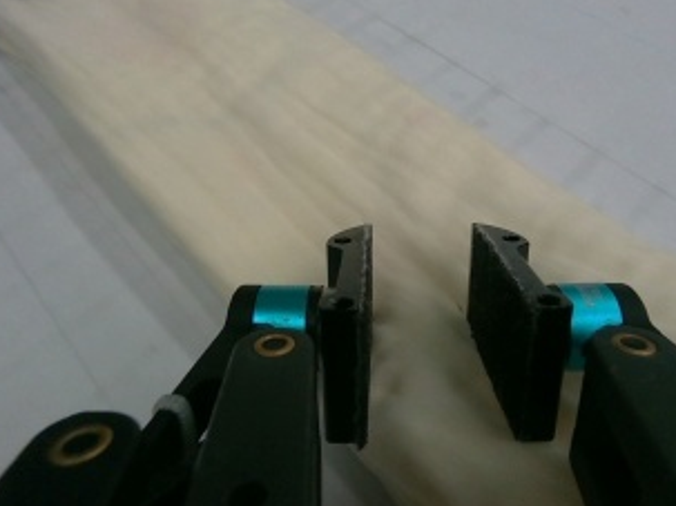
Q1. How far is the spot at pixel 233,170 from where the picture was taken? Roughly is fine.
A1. approximately 14 centimetres

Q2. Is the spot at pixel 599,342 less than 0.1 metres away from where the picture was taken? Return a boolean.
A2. true

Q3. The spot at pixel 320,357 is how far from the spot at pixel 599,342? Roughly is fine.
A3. approximately 4 centimetres

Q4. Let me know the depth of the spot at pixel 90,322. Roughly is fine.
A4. approximately 12 centimetres

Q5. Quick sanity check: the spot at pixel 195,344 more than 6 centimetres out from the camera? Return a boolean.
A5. true

